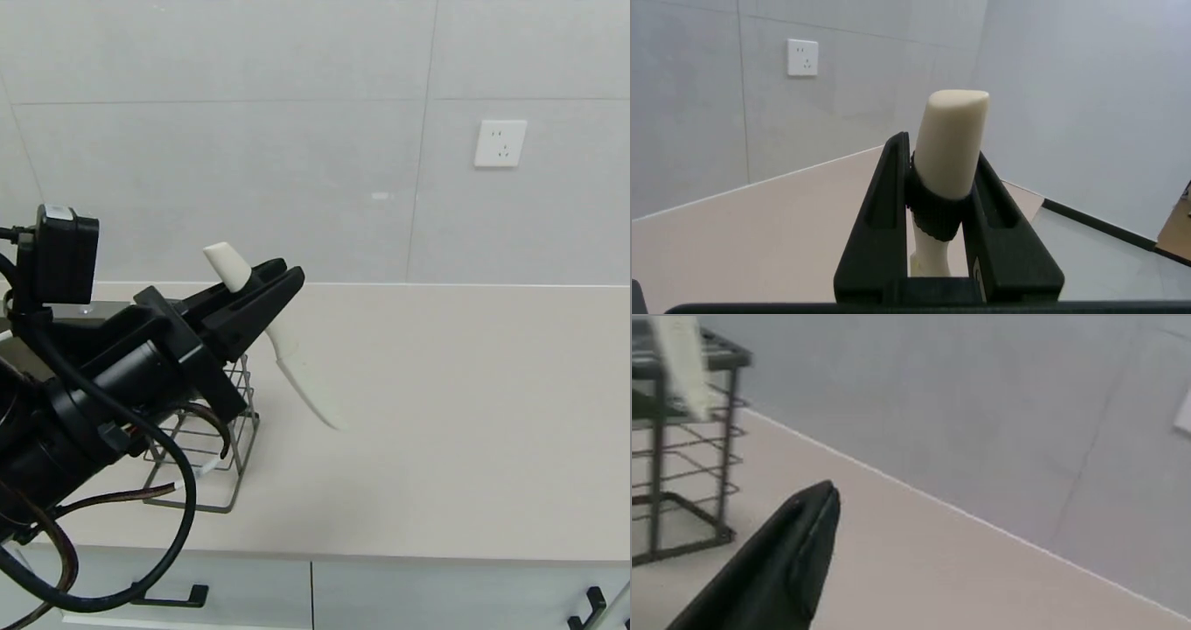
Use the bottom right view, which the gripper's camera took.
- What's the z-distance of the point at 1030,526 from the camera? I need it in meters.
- The z-distance from the camera to the point at 1030,526 is 0.999 meters.
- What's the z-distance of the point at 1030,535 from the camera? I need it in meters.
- The z-distance from the camera to the point at 1030,535 is 1.000 meters.
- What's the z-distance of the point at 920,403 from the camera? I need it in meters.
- The z-distance from the camera to the point at 920,403 is 1.072 meters.
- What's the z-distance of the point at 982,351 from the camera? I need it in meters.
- The z-distance from the camera to the point at 982,351 is 0.994 meters.
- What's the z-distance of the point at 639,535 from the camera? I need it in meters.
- The z-distance from the camera to the point at 639,535 is 0.632 meters.
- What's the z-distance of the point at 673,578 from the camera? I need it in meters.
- The z-distance from the camera to the point at 673,578 is 0.583 meters.
